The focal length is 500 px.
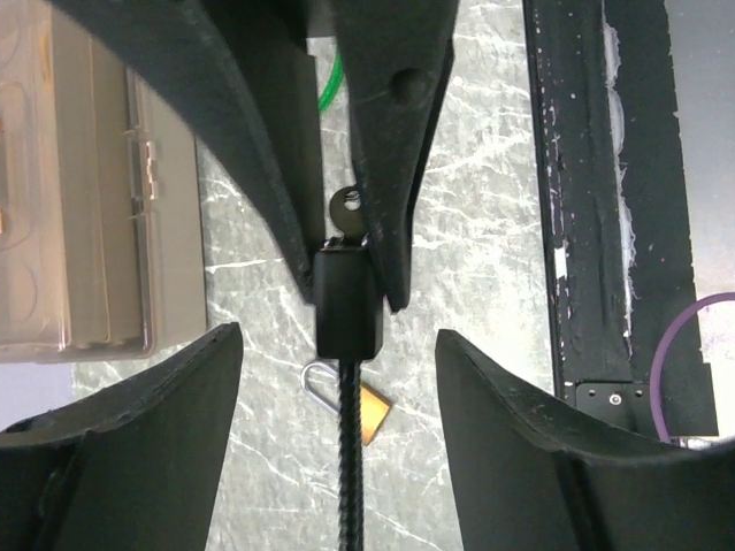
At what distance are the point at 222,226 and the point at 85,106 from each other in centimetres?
20.6

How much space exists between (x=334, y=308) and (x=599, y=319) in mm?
423

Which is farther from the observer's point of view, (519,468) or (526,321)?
(526,321)

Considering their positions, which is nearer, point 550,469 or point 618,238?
point 550,469

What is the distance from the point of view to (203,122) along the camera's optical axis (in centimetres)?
9.6

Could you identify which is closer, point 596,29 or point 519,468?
point 519,468

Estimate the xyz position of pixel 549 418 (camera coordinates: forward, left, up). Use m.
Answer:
(0.082, -0.030, -0.023)

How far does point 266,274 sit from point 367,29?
56.7 centimetres

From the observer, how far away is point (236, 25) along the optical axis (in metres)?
0.08

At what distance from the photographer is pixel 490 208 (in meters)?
0.53

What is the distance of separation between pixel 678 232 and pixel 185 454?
48.6 cm

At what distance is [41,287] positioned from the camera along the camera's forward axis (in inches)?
19.34

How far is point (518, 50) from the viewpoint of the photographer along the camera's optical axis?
20.25 inches

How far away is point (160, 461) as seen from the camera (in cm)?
8.8

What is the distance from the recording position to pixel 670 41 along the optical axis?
46.0cm

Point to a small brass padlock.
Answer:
(370, 412)

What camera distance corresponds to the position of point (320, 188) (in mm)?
141

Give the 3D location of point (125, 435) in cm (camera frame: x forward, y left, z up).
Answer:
(7.5, 3.7, -2.4)
